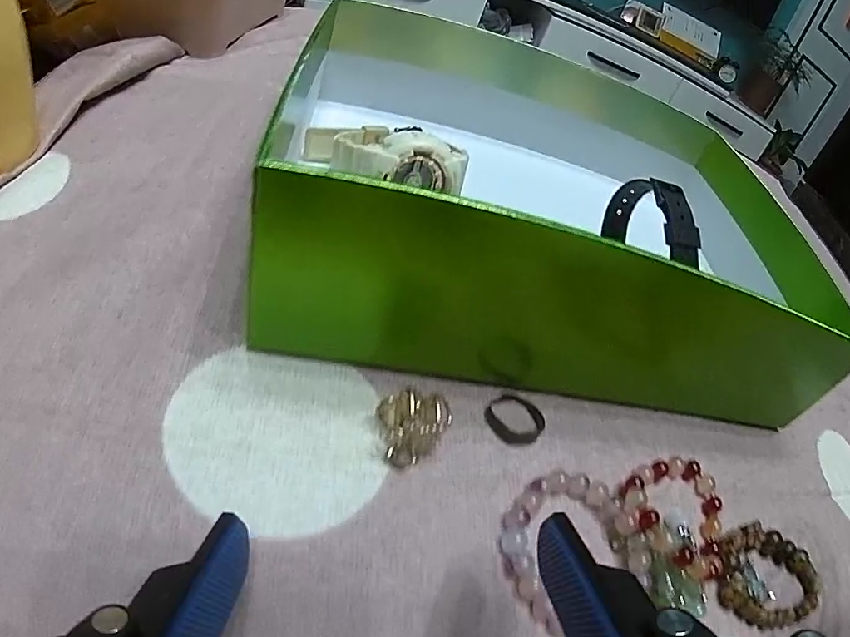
[INFO] the gold brooch width (real): 2.3cm
[INFO] line length the green box at (x=541, y=293) to the cream watch at (x=399, y=160): 9.2cm
